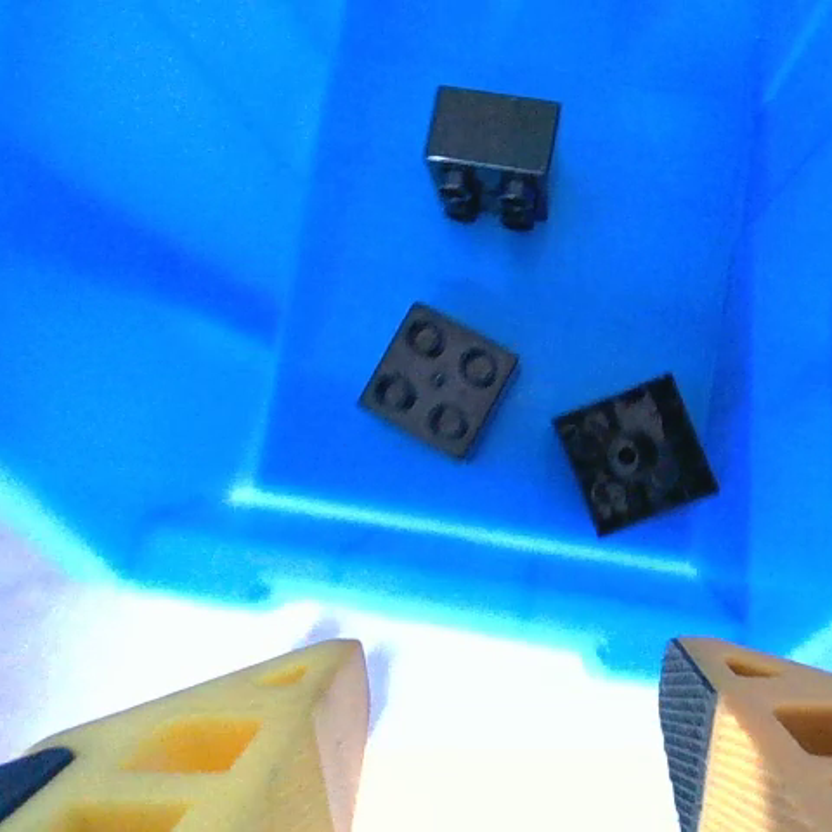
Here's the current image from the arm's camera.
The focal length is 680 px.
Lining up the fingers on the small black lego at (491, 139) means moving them 5 mm to the left and 60 mm up.
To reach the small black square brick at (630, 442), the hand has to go right.
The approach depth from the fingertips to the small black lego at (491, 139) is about 113 mm.
